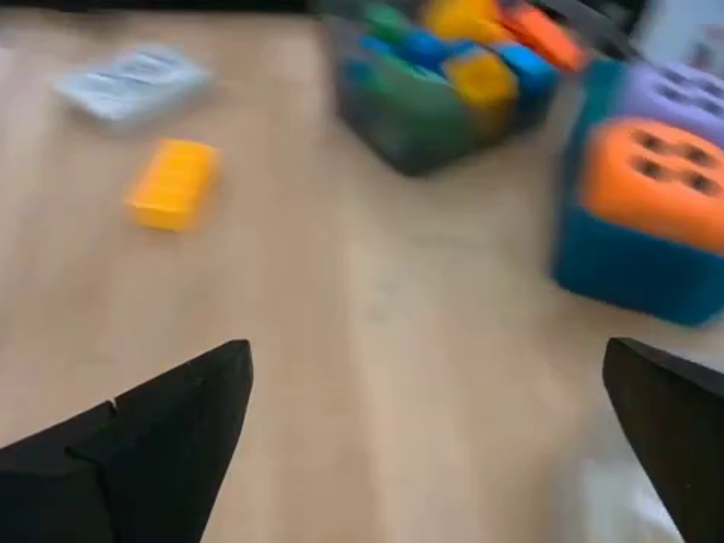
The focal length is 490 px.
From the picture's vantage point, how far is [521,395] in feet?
0.850

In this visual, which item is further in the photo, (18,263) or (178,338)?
(18,263)

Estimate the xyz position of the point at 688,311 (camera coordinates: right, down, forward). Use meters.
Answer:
(0.195, 0.024, 0.283)

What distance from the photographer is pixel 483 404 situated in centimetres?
25.5

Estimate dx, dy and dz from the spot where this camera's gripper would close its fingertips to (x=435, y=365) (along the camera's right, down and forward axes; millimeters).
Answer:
(26, 32, 159)

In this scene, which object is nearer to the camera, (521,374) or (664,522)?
(664,522)

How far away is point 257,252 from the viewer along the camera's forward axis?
0.308 m

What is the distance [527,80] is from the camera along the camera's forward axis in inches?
13.58

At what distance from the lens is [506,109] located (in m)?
0.352

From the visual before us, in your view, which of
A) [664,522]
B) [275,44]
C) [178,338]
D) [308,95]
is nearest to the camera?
[664,522]

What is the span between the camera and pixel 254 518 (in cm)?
21.5

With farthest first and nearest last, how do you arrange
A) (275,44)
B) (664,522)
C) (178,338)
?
(275,44) > (178,338) > (664,522)

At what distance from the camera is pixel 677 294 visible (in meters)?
0.275

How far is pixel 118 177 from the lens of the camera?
339mm

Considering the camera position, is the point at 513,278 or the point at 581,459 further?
the point at 513,278

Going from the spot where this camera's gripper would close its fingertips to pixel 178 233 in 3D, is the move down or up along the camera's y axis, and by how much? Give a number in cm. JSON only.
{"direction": "up", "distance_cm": 4.4}

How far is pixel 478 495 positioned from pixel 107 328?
8.24 inches

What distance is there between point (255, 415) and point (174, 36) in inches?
14.89

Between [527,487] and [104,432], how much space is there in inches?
8.48

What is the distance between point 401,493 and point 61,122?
353mm

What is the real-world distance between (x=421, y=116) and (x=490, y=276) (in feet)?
0.369

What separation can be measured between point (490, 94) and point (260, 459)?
0.267 m

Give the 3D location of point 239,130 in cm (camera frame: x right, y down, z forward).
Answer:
(-9.4, -10.8, 38.1)

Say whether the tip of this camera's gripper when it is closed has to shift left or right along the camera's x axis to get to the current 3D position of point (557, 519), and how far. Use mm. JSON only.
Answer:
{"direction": "right", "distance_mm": 76}

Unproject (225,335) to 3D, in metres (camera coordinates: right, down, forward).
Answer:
(-0.074, 0.035, 0.270)

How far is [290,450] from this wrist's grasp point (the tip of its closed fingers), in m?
0.150

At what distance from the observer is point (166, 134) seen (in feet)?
1.213
